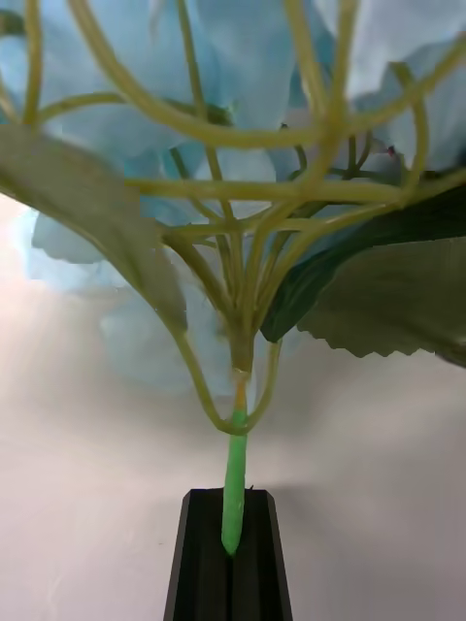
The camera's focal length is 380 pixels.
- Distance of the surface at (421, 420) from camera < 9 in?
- yes
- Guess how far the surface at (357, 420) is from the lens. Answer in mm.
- Its depth is about 120 mm.
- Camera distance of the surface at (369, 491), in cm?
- Estimated at 11.8 cm.
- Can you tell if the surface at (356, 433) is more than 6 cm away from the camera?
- yes
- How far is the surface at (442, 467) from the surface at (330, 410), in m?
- Close to 0.036 m.
